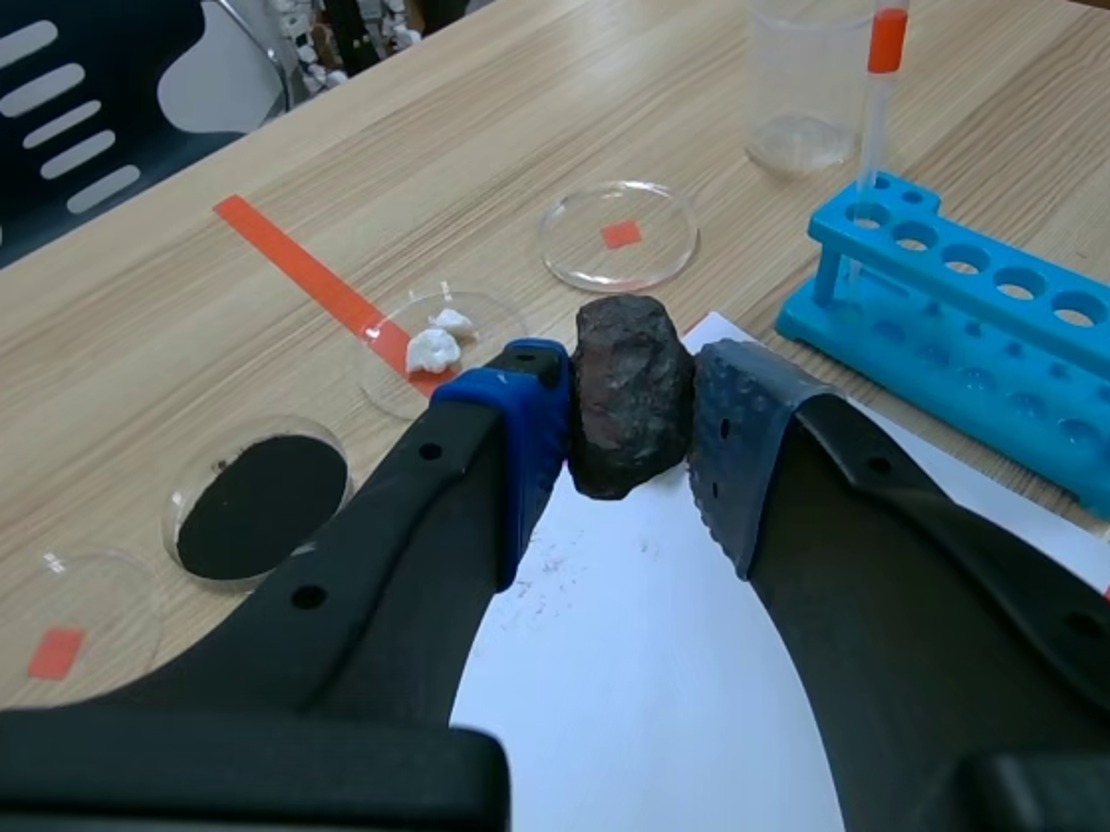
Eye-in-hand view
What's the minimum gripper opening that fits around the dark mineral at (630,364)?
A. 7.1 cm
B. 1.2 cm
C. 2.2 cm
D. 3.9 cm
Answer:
C. 2.2 cm
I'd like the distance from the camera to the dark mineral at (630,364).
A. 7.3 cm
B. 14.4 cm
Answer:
B. 14.4 cm
